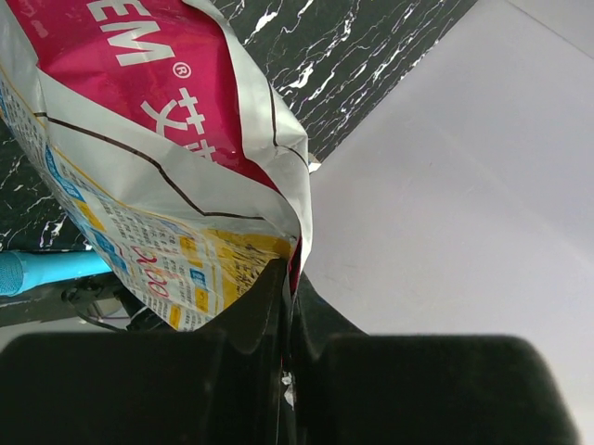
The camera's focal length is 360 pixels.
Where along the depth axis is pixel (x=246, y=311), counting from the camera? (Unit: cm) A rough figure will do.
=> Maybe 9 cm.
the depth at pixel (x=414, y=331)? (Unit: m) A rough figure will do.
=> Around 0.68 m.
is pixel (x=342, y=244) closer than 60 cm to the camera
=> Nope.
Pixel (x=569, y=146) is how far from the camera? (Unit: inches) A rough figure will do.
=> Roughly 24 in from the viewpoint.
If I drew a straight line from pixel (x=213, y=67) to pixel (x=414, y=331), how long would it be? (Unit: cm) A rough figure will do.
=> Around 65 cm.
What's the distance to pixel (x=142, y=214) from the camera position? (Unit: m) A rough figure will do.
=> Pixel (x=142, y=214) sits about 0.15 m away.
